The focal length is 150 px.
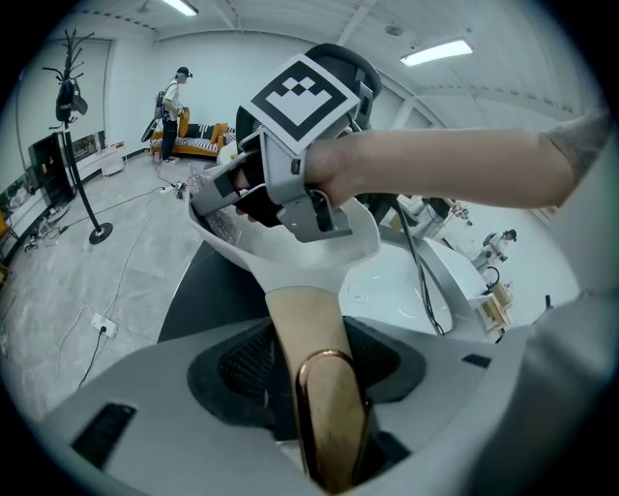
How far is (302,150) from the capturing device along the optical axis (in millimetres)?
104

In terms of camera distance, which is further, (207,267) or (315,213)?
(207,267)

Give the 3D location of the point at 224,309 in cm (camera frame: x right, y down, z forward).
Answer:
(-10.6, 8.0, 16.2)

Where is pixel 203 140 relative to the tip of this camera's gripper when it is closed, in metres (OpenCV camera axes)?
(-1.992, -2.058, 1.922)

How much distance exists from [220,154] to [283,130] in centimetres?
278.8

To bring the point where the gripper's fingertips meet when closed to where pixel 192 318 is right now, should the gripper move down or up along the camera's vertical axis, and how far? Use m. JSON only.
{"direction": "down", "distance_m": 0.034}

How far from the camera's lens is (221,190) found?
130mm

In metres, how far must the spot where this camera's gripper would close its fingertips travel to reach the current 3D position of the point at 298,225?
0.087

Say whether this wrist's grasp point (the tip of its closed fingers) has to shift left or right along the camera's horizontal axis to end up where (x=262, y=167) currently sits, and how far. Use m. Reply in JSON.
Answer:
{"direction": "left", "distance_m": 0.051}

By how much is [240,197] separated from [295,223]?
2.43 inches

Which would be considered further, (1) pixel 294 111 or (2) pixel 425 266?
(2) pixel 425 266

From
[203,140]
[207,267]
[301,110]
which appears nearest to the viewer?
[301,110]

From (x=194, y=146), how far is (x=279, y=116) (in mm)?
3307

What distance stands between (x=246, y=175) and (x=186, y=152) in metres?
3.445

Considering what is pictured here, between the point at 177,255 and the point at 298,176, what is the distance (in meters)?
1.388

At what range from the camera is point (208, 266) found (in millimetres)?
193

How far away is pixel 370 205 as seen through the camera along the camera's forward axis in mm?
420

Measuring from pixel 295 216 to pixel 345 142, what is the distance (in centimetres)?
8.6

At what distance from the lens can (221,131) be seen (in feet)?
6.574

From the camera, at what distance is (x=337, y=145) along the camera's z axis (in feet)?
0.383

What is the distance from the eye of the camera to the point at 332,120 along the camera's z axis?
0.097 metres

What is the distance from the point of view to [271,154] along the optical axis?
0.353 feet

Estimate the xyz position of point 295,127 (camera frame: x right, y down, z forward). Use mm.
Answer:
(-11, -97, 98)

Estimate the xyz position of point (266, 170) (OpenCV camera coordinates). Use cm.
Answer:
(-3.5, -6.5, 11.2)

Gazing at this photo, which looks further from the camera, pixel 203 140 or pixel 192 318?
pixel 203 140

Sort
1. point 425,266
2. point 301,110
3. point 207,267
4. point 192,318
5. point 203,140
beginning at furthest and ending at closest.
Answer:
point 203,140 > point 425,266 > point 207,267 > point 192,318 > point 301,110

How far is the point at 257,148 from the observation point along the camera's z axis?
0.113 meters
